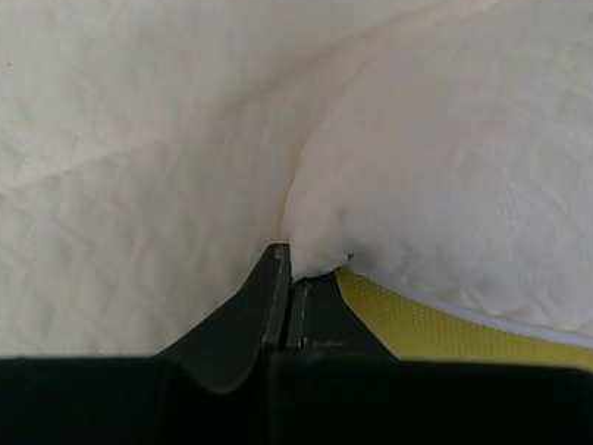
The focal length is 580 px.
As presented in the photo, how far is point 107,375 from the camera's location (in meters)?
0.034

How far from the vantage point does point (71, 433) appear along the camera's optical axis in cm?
3.2

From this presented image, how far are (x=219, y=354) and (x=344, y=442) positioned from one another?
0.052 m

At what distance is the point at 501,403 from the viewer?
0.032m

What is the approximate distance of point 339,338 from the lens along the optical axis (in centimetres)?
8.7

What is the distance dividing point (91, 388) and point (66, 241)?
0.541ft

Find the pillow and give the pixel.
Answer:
(510,132)

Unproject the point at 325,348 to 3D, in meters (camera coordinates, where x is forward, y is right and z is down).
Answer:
(0.083, 0.004, 0.018)

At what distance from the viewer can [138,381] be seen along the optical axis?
36mm

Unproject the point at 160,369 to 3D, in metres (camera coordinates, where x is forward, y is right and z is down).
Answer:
(0.039, -0.009, 0.010)

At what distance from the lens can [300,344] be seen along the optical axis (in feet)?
0.279

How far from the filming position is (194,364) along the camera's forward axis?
7.6cm

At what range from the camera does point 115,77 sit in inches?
7.29

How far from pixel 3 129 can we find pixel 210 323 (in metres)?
0.127
